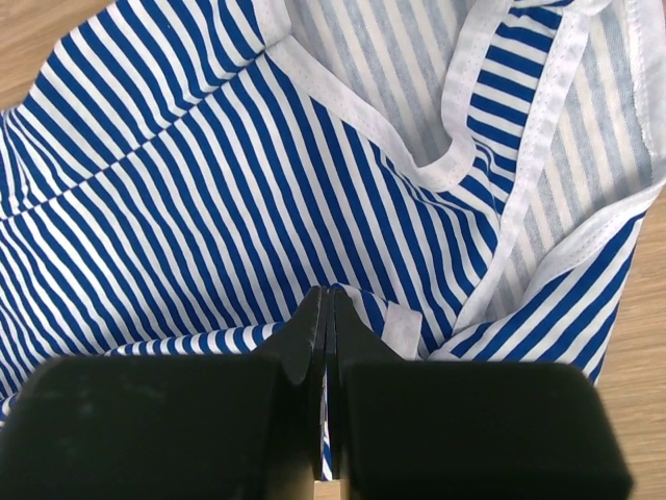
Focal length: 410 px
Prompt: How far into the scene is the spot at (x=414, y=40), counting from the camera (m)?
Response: roughly 0.166 m

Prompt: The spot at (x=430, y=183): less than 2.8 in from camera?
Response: nope

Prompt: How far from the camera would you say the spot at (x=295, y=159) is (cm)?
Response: roughly 18.2 cm

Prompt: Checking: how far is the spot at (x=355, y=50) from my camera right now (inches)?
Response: roughly 6.7 in

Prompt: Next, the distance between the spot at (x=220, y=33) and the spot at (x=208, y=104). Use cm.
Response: roughly 3.1 cm

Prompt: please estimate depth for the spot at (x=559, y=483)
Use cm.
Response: roughly 2.9 cm

